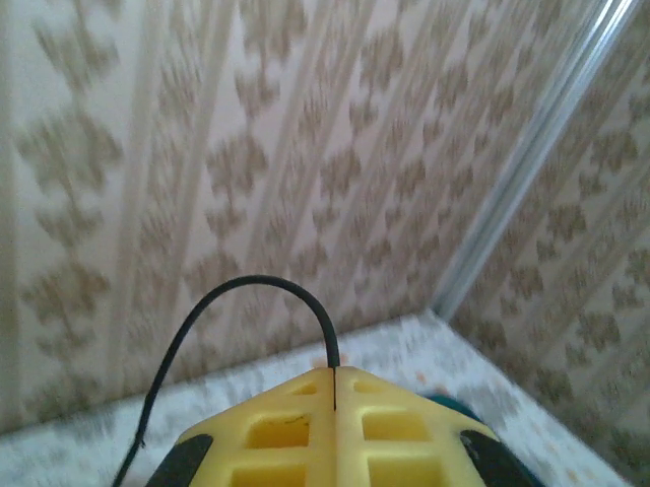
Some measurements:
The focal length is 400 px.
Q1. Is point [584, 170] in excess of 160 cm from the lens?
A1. No

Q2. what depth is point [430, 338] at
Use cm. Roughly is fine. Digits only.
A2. 77

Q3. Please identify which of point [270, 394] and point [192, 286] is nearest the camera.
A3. point [270, 394]

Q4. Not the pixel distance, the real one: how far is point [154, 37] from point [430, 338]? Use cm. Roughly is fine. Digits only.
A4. 67

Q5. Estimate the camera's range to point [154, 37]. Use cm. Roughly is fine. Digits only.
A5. 29

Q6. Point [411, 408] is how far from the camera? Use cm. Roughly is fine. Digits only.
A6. 7

